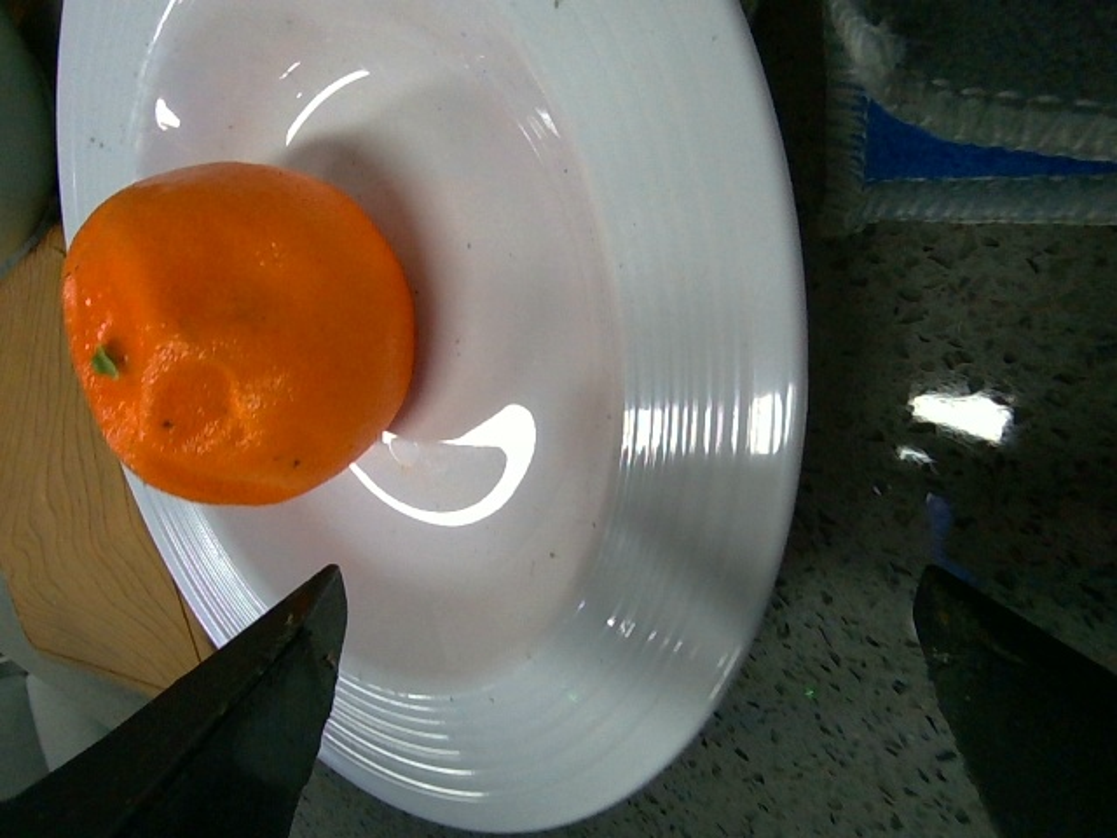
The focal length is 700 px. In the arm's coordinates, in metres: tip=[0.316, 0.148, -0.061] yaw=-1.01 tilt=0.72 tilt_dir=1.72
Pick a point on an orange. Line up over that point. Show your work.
Orange: pixel (238, 334)
Spot straight below the gripper: (657, 556)
Gap right in the image ≈ -0.076 m
Gap up in the image ≈ 0.030 m
Image right, in the arm's axes = (cos(yaw), sin(yaw)) = (cos(-1.01), sin(-1.01)) = (0.532, -0.847)
Image up, in the arm's axes = (-sin(yaw), cos(yaw)) = (0.847, 0.532)
Move = gap right × image right + gap up × image up = -0.076 × (0.532, -0.847) + 0.030 × (0.847, 0.532) = (-0.015, 0.080) m
Goal = tip + move = (0.316, 0.148) + (-0.015, 0.080) = (0.301, 0.228) m
Length of the move = √((-0.015)² + 0.080²) = 0.081 m
Lined up before moving (within 0.02 m)? 0.081 ≥ 0.02, so no
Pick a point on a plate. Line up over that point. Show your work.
Plate: pixel (698, 507)
Spot straight below the gripper: (657, 556)
Gap right in the image ≈ 0.006 m
Gap up in the image ≈ 0.010 m
Image right, in the arm's axes = (cos(yaw), sin(yaw)) = (cos(-1.01), sin(-1.01)) = (0.532, -0.847)
Image up, in the arm's axes = (-sin(yaw), cos(yaw)) = (0.847, 0.532)
Move = gap right × image right + gap up × image up = 0.006 × (0.532, -0.847) + 0.010 × (0.847, 0.532) = (0.012, 0.000) m
Goal = tip + move = (0.316, 0.148) + (0.012, 0.000) = (0.328, 0.148) m
Length of the move = √(0.012² + 0.000²) = 0.012 m
Lined up before moving (within 0.02 m)? 0.012 < 0.02, so yes
